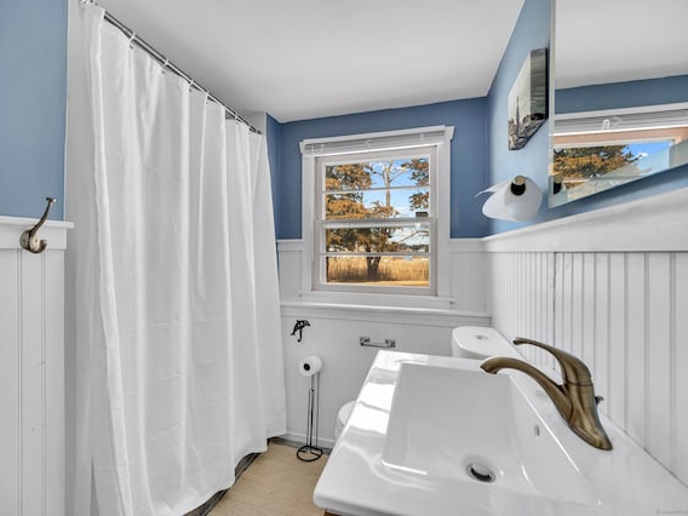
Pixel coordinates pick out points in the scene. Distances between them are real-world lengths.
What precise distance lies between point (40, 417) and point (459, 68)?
2.26 metres

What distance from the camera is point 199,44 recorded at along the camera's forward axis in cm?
150

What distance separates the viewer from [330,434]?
7.07 feet

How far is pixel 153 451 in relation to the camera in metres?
1.26

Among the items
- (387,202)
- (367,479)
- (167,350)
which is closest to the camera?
(367,479)

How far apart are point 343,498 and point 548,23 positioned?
143 centimetres

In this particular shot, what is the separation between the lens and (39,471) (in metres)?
0.91

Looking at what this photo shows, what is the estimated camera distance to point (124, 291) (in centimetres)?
113

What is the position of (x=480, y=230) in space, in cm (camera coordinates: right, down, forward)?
(85, -17, 206)

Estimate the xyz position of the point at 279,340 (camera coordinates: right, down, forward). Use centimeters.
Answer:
(-43, 55, 211)

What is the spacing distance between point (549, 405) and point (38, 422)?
4.51 ft

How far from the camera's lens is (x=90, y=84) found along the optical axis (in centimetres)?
99

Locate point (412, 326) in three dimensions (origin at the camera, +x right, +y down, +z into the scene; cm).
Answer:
(42, 43, 202)

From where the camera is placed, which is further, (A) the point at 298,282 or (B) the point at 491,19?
(A) the point at 298,282

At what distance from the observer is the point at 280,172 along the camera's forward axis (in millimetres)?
2414

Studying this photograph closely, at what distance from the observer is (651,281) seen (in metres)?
0.59

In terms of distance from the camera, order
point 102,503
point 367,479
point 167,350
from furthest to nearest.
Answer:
point 167,350 → point 102,503 → point 367,479

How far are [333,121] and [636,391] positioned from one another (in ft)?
7.08

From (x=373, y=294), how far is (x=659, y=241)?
173cm

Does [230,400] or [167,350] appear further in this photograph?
[230,400]

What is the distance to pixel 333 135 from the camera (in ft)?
7.50

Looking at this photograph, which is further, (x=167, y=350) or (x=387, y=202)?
(x=387, y=202)

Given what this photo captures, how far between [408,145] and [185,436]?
6.74 feet
